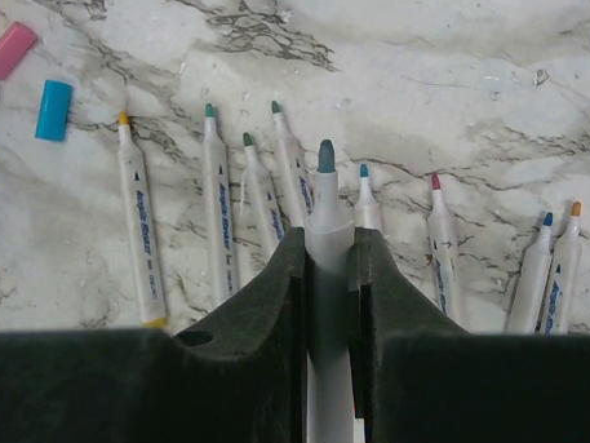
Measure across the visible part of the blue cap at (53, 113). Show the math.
Physical size ≈ 3.0 cm
Edges: (49, 140), (58, 81)
Size in the image = √((58 - 49)² + (140 - 81)²) = 60 px
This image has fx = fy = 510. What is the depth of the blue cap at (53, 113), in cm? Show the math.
Depth = focal length · physical size / size in the image = 510 · 3.0 / 60 = 25.5 cm
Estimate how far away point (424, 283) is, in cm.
25.7
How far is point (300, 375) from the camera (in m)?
0.094
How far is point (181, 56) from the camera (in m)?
0.260
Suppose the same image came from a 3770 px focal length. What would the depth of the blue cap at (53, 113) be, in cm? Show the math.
Depth = focal length · physical size / size in the image = 3770 · 3.0 / 60 = 188.5 cm
